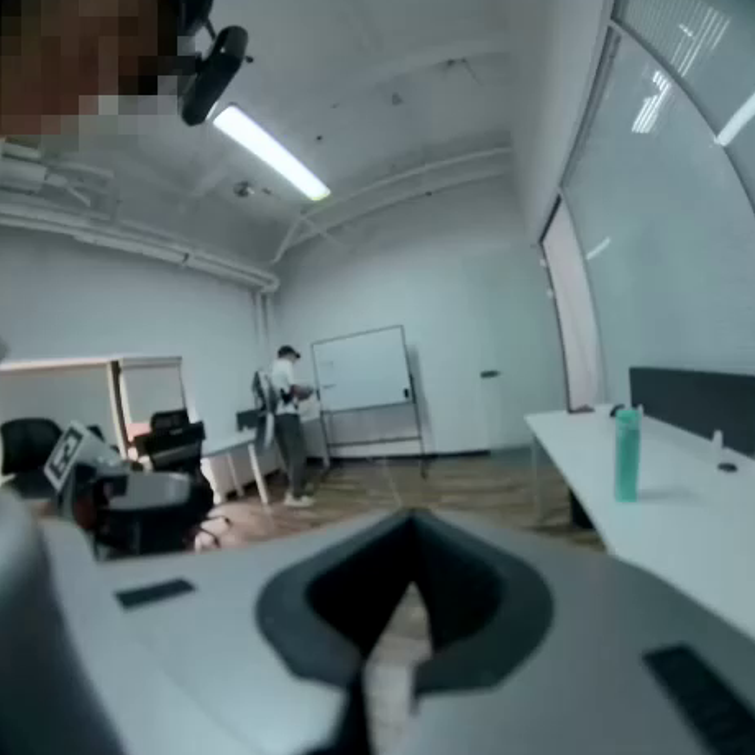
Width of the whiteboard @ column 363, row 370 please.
106.8 centimetres.

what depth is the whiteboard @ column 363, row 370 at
274.7 centimetres.

